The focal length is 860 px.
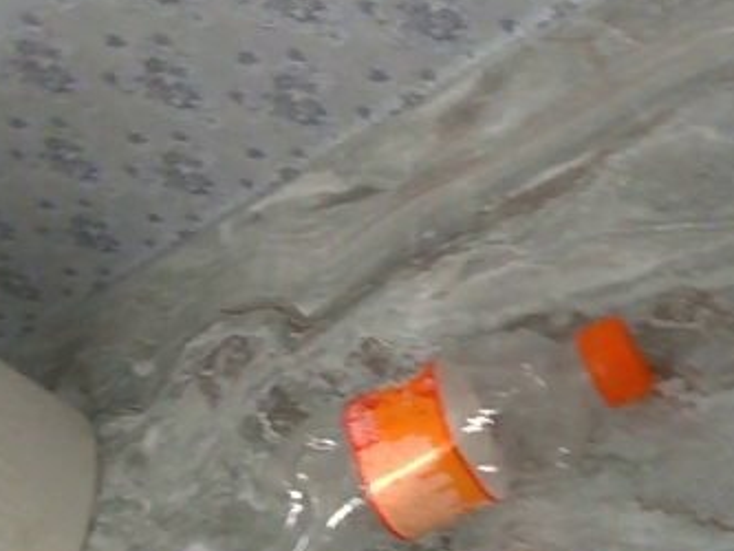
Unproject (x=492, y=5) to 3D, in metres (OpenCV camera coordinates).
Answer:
(0.076, -0.163, 0.511)

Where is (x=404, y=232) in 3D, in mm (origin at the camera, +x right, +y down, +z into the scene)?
(21, -24, 480)

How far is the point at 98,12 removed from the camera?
1.729 ft

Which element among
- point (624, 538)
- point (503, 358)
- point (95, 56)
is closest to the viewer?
point (624, 538)

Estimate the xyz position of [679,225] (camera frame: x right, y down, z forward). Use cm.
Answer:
(12.9, -2.1, 35.9)

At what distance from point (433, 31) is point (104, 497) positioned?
35.7 centimetres

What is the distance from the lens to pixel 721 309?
328 millimetres

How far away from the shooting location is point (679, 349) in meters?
0.332

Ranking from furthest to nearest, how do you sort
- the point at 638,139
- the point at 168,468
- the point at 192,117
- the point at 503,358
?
the point at 192,117 > the point at 168,468 > the point at 638,139 > the point at 503,358

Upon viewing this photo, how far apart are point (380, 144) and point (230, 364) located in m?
0.166

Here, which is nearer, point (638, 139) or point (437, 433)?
point (437, 433)

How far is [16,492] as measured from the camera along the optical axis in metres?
0.501

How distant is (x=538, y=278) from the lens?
0.396 meters

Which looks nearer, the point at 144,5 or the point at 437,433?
the point at 437,433

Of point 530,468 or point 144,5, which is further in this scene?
point 144,5

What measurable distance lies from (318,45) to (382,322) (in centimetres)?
19.6

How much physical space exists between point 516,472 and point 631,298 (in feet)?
0.289

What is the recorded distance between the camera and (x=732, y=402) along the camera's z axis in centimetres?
30.8

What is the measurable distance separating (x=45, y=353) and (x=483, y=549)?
495mm

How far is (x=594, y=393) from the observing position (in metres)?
0.325

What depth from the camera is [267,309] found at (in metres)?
0.532

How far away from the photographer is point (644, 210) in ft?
1.231

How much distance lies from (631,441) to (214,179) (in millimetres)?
404
